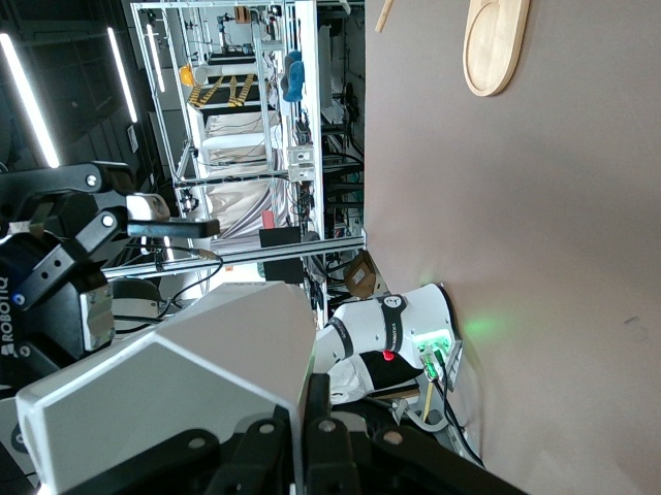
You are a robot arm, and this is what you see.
From where the picture was taken, point (445, 73) is about 30.1 inches away.
Point (26, 356) has a depth from the camera of 10.6 inches.
Of point (459, 155) and point (377, 176), the camera is closer to point (459, 155).
The Euclidean distance from point (26, 356) to point (189, 467) measures 9.5 inches.
The distance of point (225, 472) from point (459, 155) is about 29.5 inches.
Point (445, 73) lies at a distance from point (377, 176) of about 22.3 inches.
Point (189, 467) appears at a camera distance of 4.0 inches.
The distance between the lens and point (225, 472) is 3.6 inches.
